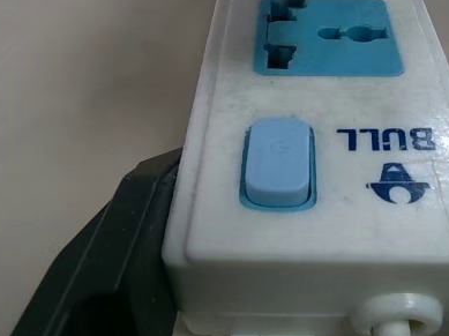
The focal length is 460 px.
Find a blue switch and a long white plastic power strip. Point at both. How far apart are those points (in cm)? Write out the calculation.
Blue switch: at (277, 168), depth ≈ 7.8 cm
Long white plastic power strip: at (344, 266), depth ≈ 7.1 cm
Offset in the image plane ≈ 1.8 cm
Depth offset = 7.8 - 7.1 = 0.7 cm
Straight-line distance = √(offset in the image plane² + depth offset²) = √(1.8² + 0.7²) = 1.9 cm
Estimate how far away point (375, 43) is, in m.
0.108
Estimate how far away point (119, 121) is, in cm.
13.2
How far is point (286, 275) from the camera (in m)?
0.073
